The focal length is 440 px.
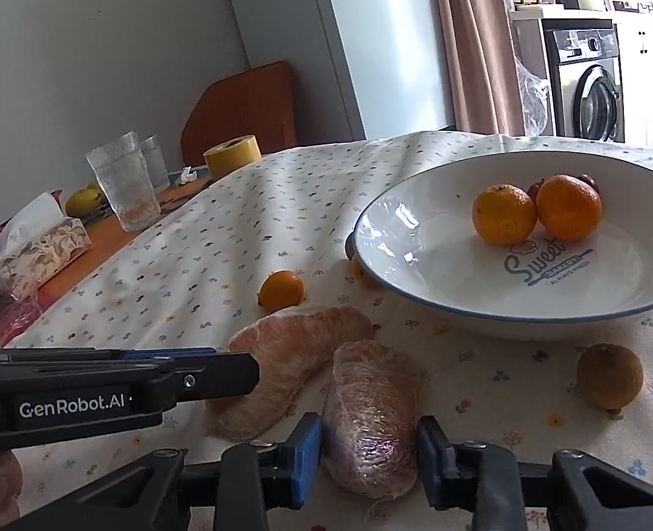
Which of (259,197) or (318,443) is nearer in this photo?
(318,443)

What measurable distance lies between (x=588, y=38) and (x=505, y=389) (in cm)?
187.2

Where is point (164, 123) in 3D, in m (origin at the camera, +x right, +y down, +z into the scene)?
(-0.522, -0.461, 1.313)

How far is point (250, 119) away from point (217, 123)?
0.137 metres

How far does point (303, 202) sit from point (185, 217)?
5.80 inches

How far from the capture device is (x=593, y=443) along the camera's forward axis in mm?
132

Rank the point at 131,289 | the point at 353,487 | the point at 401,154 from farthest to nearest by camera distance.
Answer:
the point at 401,154 → the point at 131,289 → the point at 353,487

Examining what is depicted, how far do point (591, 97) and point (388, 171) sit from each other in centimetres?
157.4

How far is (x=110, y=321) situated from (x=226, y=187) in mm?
254

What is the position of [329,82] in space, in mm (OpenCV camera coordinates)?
(-1, -468, 1069)

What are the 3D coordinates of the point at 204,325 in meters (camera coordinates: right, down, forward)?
(-0.080, 0.037, 0.279)

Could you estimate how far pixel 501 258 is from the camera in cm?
24.6

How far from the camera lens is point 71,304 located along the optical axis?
364 millimetres

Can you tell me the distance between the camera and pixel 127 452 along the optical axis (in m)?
0.195

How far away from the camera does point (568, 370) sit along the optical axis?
166mm

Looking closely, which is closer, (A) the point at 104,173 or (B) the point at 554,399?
(B) the point at 554,399

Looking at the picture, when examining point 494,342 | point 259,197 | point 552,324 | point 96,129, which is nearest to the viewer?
point 552,324

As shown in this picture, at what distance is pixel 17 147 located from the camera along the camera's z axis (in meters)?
1.053

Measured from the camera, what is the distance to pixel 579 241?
0.239m

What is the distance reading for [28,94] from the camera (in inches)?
40.56

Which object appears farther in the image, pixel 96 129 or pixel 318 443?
pixel 96 129

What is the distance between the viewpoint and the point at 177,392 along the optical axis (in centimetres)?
13.4

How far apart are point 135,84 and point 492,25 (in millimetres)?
1076
